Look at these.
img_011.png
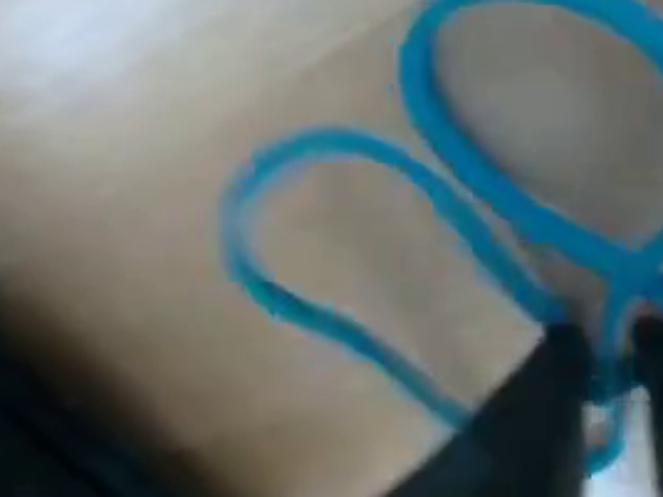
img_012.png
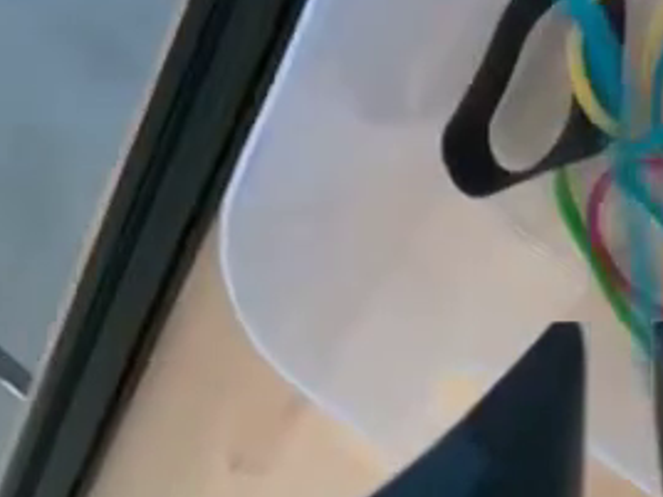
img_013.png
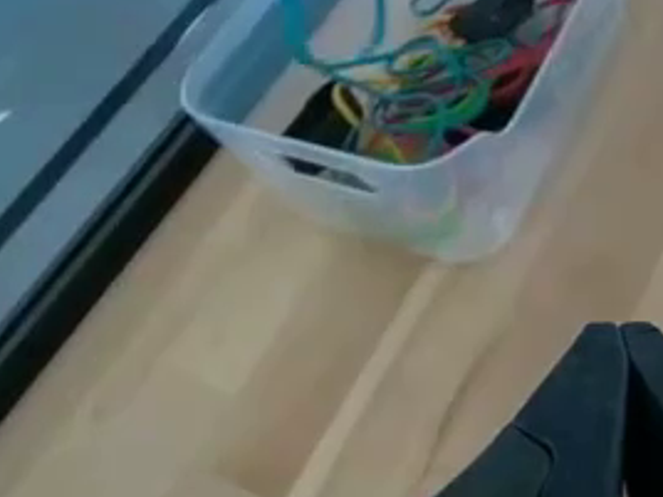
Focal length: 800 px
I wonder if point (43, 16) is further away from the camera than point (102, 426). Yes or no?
yes
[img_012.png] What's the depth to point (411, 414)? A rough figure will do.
225 mm
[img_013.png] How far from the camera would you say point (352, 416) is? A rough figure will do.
329 mm
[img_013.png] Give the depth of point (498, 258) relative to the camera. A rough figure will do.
342 mm
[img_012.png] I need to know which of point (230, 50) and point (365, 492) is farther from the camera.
point (365, 492)
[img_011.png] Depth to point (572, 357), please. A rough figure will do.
89 mm
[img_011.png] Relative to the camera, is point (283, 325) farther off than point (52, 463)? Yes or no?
no
